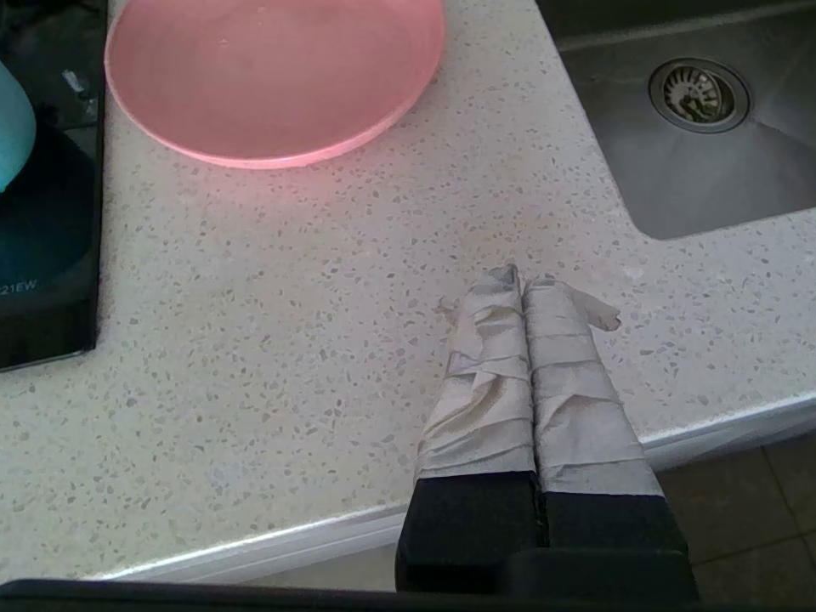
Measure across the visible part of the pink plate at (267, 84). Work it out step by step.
Actual size ≈ 17.7 cm
Edges: (109, 84), (427, 84)
Size in pixels = 427 - 109 = 318 px
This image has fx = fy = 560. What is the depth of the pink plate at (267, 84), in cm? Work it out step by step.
Depth = focal length · actual size / size in pixels = 560 · 17.7 / 318 = 31.2 cm
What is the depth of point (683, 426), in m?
0.27
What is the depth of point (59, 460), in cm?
25.0
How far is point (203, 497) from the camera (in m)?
0.24
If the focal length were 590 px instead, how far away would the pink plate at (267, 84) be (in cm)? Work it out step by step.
Depth = focal length · actual size / size in pixels = 590 · 17.7 / 318 = 32.8 cm
